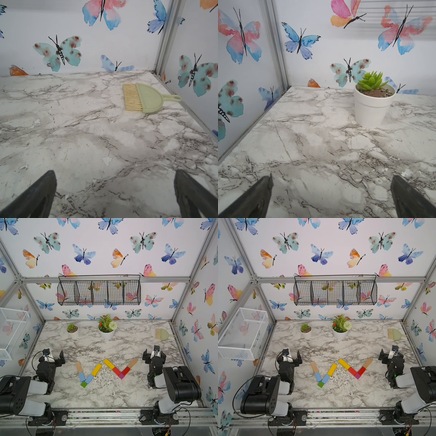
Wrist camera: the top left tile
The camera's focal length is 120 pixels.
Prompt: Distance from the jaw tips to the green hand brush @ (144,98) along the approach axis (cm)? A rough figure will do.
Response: 23

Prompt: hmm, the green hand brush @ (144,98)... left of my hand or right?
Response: right

